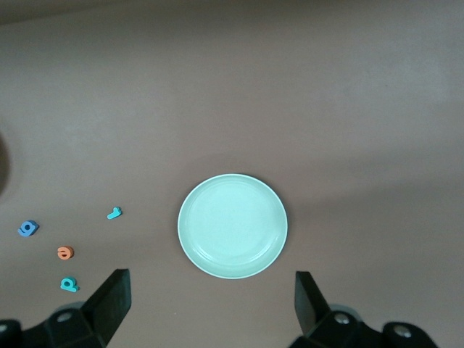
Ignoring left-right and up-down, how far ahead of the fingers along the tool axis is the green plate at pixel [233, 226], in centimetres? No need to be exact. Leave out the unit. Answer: 36
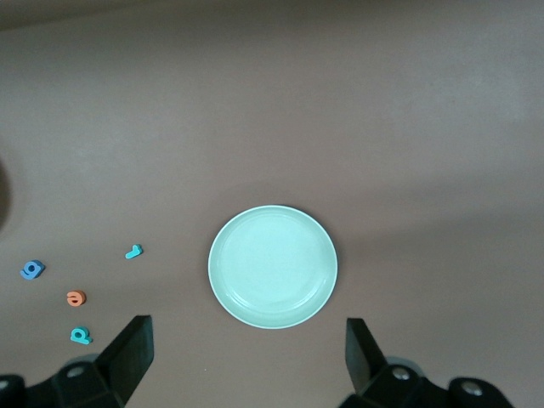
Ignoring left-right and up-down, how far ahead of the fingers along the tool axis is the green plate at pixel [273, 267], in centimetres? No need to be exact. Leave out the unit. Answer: 35
